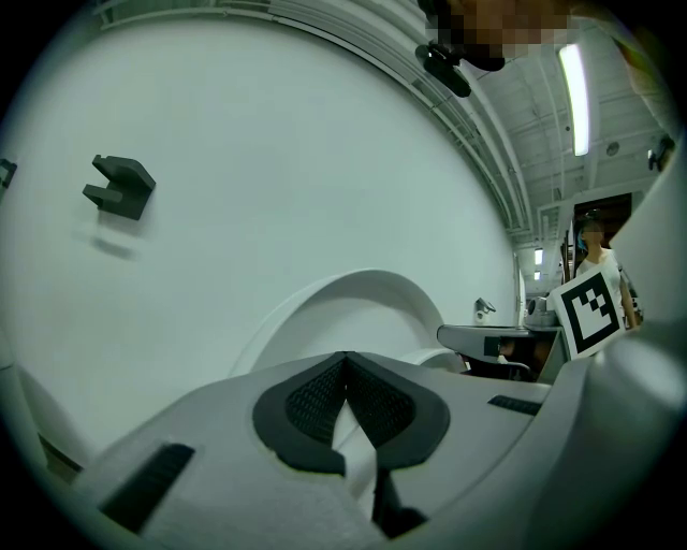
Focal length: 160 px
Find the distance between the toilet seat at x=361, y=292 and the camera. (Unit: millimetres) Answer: 189 millimeters
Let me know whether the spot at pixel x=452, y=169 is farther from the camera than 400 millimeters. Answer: yep
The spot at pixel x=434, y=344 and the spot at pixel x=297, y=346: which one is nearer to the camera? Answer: the spot at pixel x=297, y=346
